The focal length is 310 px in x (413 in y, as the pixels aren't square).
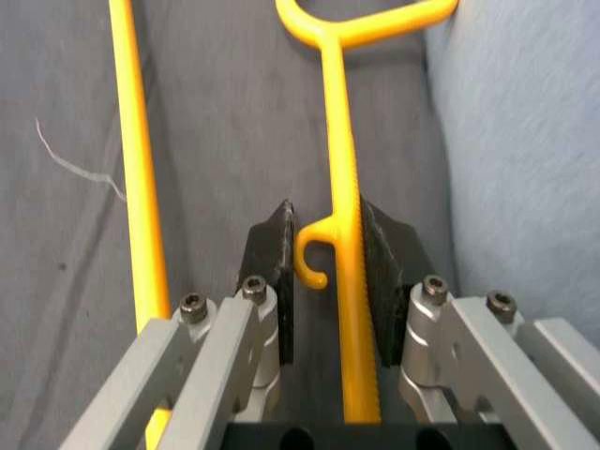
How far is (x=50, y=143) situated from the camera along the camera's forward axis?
0.482 feet

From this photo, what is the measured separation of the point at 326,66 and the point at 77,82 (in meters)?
0.133

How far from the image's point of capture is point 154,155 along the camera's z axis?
153mm

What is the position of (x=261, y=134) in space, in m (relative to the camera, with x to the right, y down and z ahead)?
(-0.020, -0.037, 0.164)

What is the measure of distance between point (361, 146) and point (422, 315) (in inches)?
4.11

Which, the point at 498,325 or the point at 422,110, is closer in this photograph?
the point at 498,325

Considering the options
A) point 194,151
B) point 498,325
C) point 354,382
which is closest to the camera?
point 498,325

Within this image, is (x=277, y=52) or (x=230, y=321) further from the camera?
(x=277, y=52)

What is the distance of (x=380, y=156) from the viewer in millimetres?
175

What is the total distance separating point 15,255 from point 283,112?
13.4 cm

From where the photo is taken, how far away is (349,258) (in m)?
0.126

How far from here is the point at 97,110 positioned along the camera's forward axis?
15.6cm

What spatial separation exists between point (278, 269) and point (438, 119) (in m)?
0.136

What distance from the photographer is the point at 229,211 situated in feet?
0.485

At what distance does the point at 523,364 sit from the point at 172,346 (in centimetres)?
7.8

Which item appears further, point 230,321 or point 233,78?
point 233,78

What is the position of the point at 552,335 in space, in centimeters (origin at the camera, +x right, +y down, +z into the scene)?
(6.0, 1.9, 7.1)

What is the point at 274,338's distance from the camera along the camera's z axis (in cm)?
9.1

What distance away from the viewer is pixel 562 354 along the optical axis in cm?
6.7

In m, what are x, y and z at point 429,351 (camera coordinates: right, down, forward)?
(0.037, 0.027, 0.086)

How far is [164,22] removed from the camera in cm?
18.0

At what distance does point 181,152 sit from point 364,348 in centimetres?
11.3

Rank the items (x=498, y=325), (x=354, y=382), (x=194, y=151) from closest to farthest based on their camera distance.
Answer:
1. (x=498, y=325)
2. (x=354, y=382)
3. (x=194, y=151)
